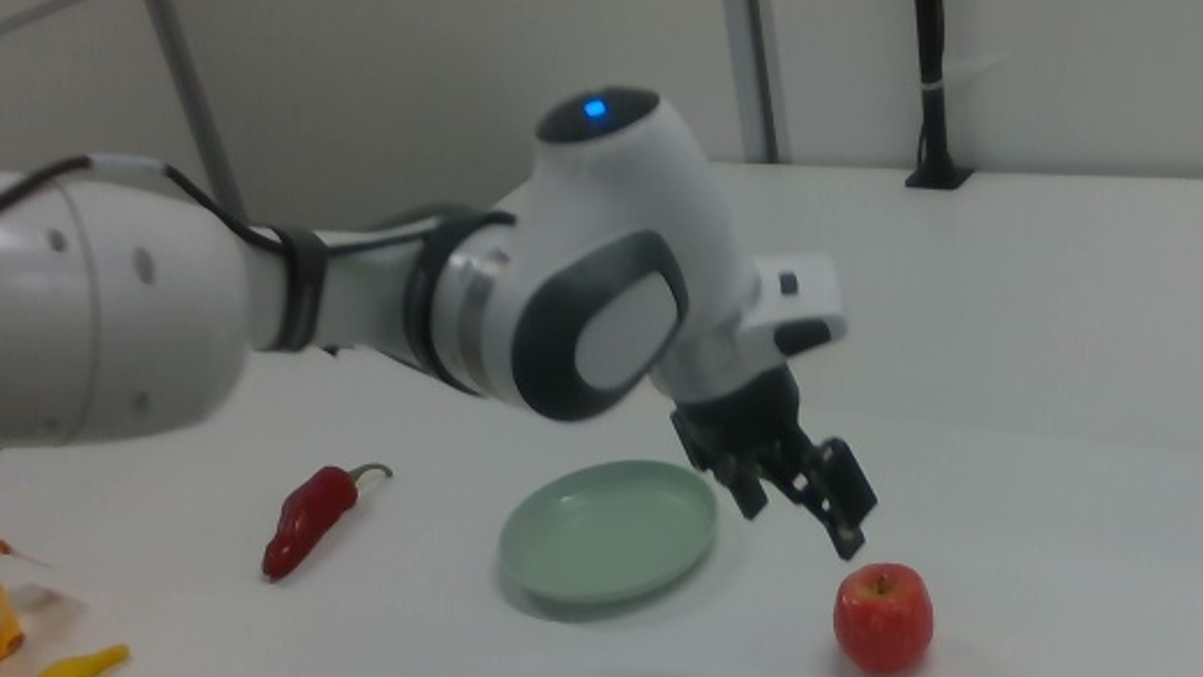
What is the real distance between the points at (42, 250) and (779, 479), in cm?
47.7
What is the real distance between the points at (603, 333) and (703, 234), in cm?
8.9
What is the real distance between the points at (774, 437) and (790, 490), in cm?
4.5
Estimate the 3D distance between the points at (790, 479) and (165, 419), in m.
0.423
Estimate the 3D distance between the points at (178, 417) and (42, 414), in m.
0.055
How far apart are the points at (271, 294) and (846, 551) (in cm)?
40.5
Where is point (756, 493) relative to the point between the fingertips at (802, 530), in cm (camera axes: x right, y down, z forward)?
-3.2, -2.5, 2.1
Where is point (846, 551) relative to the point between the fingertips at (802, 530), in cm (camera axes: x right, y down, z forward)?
2.7, 1.2, -4.1
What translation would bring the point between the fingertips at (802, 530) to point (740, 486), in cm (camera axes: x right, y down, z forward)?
-4.3, -3.0, 0.7
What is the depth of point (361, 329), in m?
0.766
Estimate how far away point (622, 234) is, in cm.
73.2
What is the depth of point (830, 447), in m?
0.865
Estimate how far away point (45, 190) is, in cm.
54.4
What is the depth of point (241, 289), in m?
0.587
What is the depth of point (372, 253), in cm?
76.2
